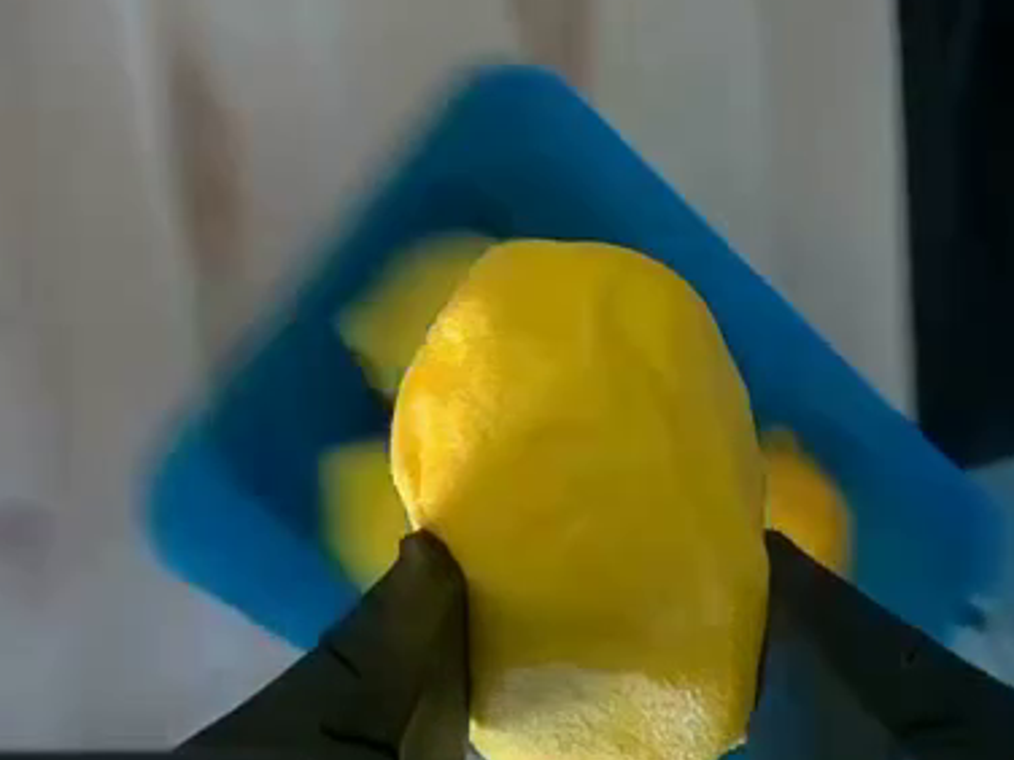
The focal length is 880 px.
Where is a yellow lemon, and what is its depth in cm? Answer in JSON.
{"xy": [581, 518], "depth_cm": 8.5}
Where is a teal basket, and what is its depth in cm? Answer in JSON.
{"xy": [260, 489], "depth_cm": 18.3}
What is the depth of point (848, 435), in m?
0.239
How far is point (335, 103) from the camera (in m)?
0.234
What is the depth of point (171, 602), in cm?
23.3
